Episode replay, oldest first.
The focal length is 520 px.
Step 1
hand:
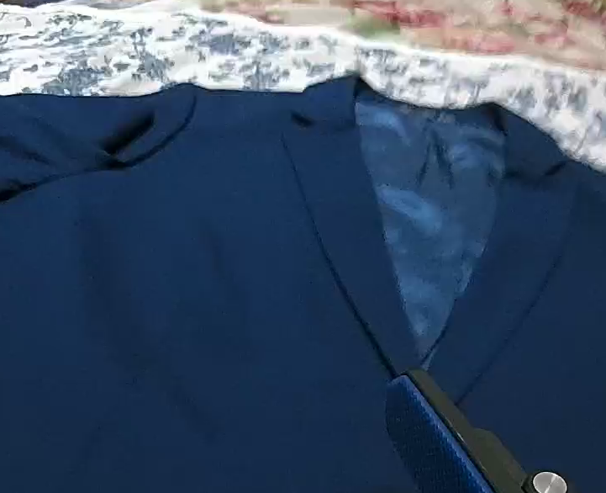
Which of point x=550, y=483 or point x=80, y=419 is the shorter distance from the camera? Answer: Point x=550, y=483
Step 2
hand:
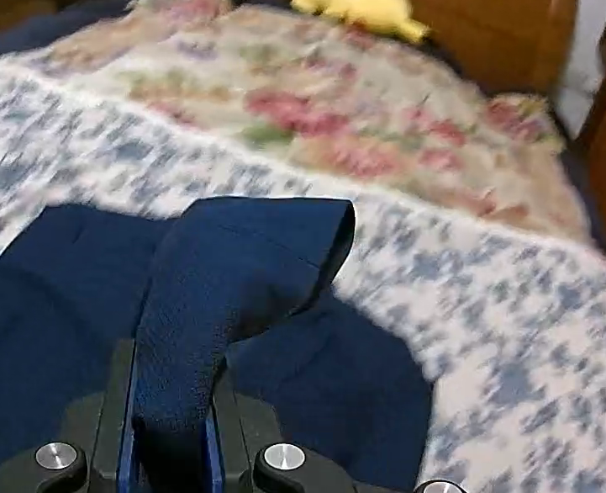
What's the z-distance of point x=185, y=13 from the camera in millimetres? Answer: About 1344mm
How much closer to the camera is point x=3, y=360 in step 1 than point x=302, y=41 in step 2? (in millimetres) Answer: 1220mm
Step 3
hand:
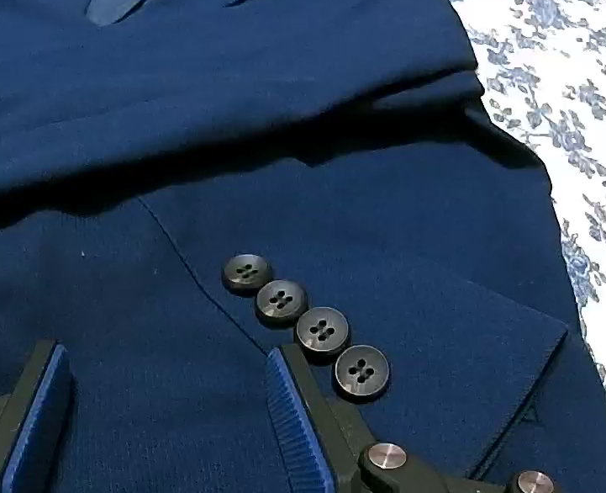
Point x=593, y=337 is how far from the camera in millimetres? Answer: About 175mm
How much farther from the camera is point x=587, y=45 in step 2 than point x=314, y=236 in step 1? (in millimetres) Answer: 1385mm
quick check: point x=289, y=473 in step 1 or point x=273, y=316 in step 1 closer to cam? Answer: Point x=289, y=473 in step 1
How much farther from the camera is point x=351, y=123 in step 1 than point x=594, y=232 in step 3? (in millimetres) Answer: 175mm
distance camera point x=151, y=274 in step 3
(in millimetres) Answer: About 148mm
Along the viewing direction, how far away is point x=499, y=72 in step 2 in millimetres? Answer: About 1690mm
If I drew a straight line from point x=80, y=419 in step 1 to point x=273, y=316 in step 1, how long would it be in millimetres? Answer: About 94mm
